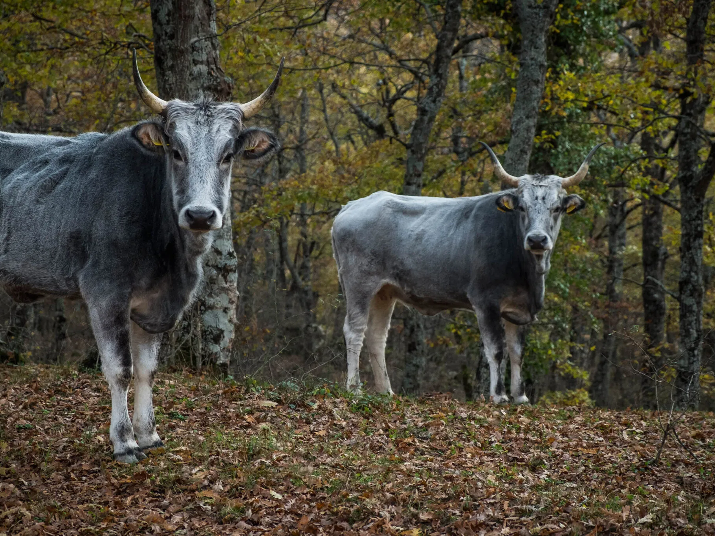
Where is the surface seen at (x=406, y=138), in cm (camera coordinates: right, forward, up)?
(155, 2461, 410)

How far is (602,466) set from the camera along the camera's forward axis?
273 inches

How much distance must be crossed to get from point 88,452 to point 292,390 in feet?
9.40

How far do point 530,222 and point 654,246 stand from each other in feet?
40.3

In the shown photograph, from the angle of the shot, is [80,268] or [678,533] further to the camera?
[80,268]

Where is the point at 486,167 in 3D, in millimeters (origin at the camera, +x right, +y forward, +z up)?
(4020, 24182, 3120)

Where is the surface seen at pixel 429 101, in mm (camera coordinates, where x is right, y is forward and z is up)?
(1488, 15933, 3419)

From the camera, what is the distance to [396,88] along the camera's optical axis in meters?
22.8

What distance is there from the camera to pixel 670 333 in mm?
35317

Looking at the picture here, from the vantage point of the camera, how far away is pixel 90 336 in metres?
18.8

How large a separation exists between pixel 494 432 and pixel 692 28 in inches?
384

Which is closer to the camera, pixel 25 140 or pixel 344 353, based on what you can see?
pixel 25 140

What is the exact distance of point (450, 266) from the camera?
11.3 meters

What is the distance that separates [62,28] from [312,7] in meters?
5.66

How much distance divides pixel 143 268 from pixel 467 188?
21041 mm

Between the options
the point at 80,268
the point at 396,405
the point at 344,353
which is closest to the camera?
the point at 80,268

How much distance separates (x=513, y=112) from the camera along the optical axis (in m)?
13.7

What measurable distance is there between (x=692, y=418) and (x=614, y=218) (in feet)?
54.2

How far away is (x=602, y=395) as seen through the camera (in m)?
23.8

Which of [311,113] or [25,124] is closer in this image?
[25,124]

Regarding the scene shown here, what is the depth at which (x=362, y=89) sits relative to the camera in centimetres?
3206

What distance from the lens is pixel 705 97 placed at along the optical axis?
1697cm

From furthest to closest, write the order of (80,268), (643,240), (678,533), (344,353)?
(643,240) > (344,353) > (80,268) > (678,533)
